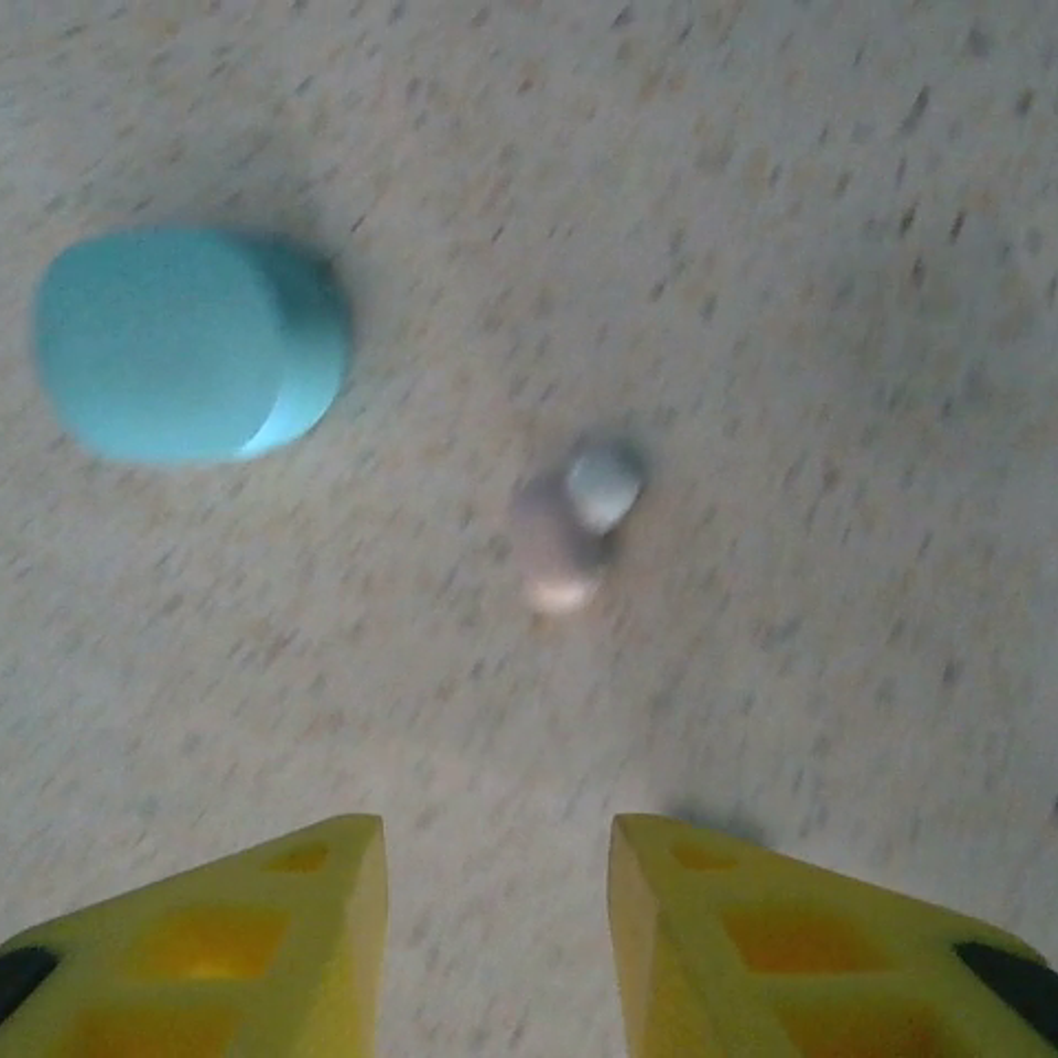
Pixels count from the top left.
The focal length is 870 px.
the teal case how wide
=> About 40mm.
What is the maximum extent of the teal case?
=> Maybe 60mm.
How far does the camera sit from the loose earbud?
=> 153mm from the camera.
